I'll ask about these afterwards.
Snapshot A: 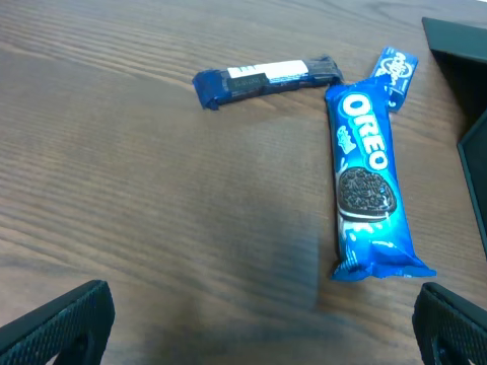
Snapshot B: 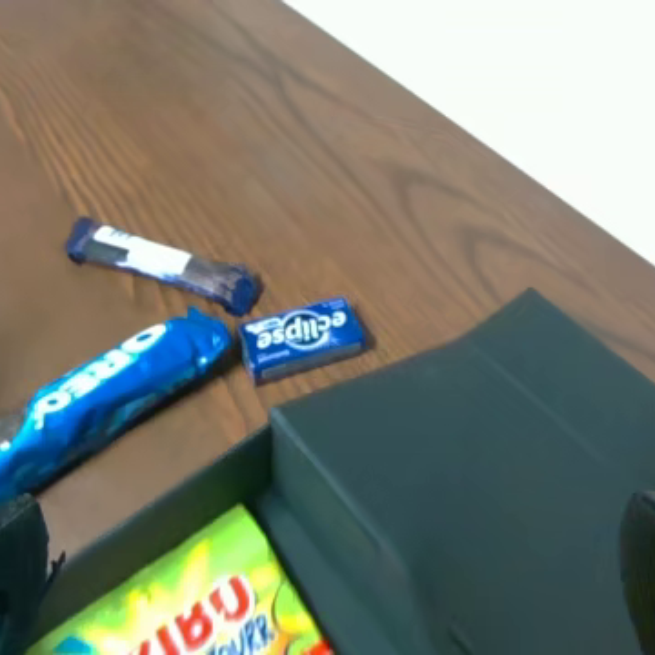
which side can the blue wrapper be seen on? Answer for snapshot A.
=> right
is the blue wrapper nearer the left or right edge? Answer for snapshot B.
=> left
